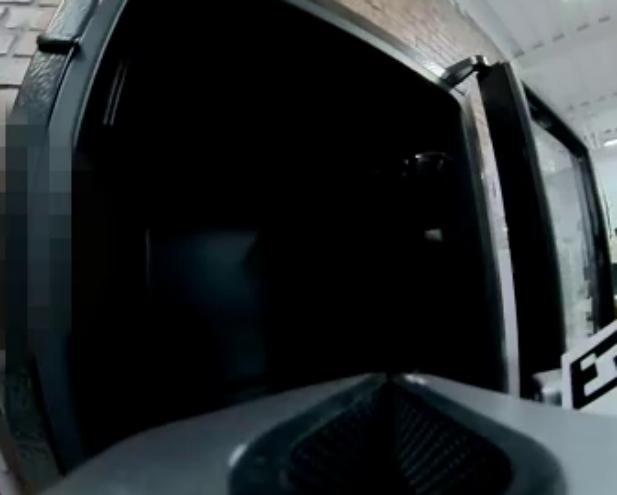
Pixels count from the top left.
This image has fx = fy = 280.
Question: i need the depth for pixel 592,231
Give it in cm. Roughly is fine.
Answer: 35 centimeters

Question: How do pixel 464,123 and pixel 412,393 compare, which is closer to the camera?
Answer: pixel 412,393

Question: which one closer to camera, pixel 605,76 or pixel 548,231?
Answer: pixel 548,231

Question: What's the length of the vector from pixel 464,123 to pixel 546,65 in cm? Roughly is fine.
Answer: 315 centimeters

Question: Which is nearer in depth, pixel 546,65 or pixel 229,308?
Answer: pixel 229,308

